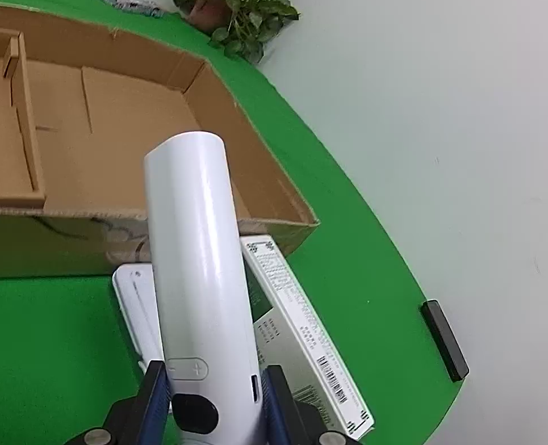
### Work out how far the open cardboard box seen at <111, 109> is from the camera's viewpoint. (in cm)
37.8 cm.

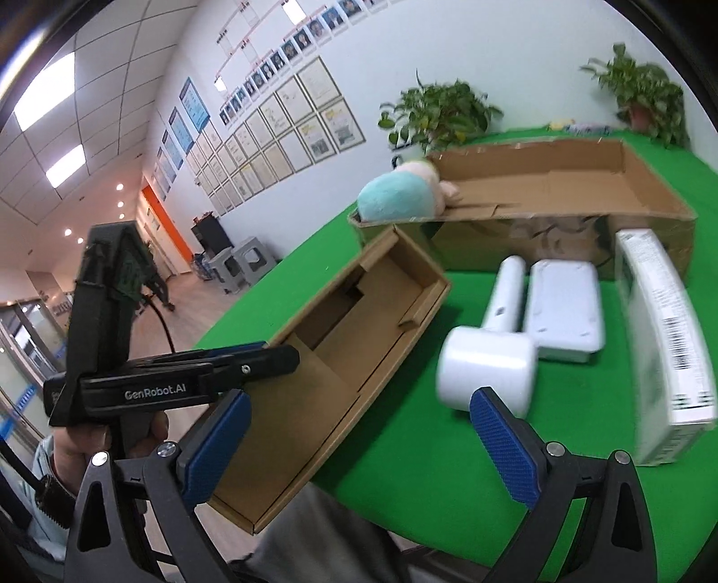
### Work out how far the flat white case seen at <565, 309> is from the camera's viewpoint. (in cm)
18.6 cm.

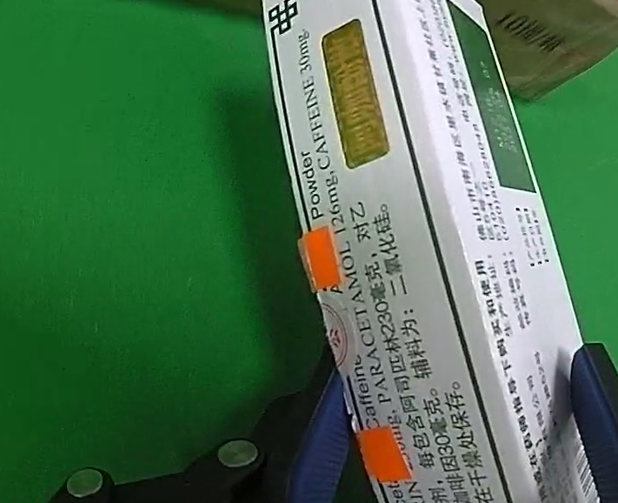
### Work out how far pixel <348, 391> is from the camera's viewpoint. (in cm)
10.9 cm.

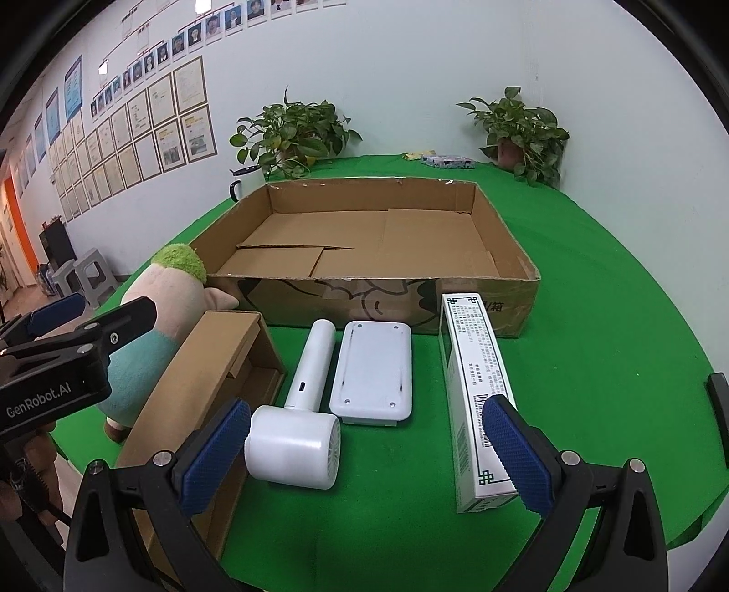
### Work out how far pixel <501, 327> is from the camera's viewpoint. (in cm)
31.6 cm.

